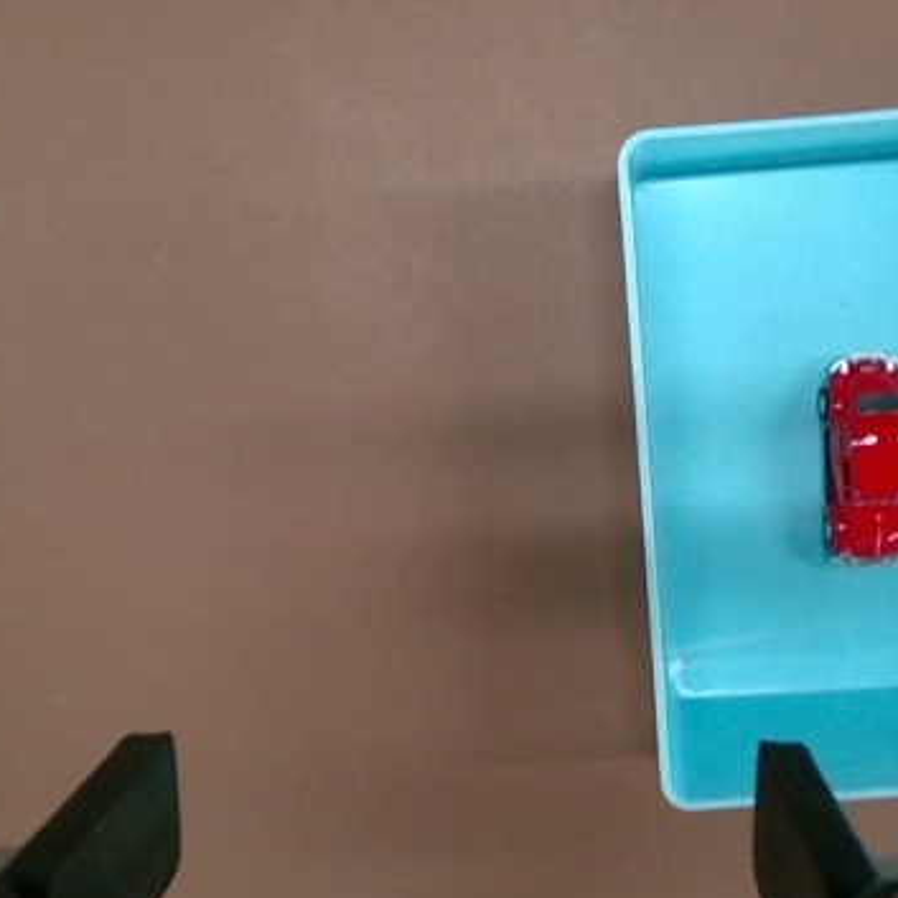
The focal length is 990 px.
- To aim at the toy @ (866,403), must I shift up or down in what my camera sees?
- Up
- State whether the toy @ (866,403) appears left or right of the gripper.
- Right
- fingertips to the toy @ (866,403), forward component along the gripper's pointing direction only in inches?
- 13.6 in
